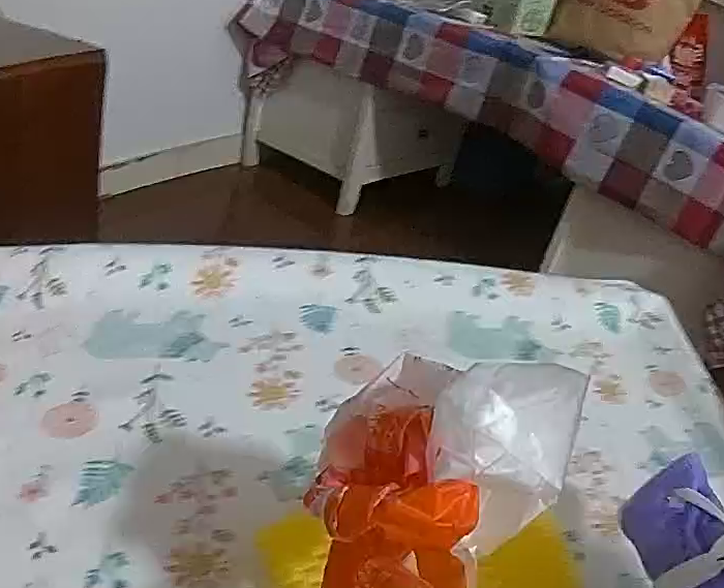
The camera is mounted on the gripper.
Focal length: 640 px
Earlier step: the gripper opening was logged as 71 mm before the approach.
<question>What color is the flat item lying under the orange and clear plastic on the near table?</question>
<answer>Yellow</answer>
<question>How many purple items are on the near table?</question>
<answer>There is one purple item on the near table.</answer>
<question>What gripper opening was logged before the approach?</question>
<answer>The gripper opening was logged as 71 mm.</answer>
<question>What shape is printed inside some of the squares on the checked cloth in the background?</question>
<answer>Heart</answer>
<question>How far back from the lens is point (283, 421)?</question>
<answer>259 millimeters</answer>
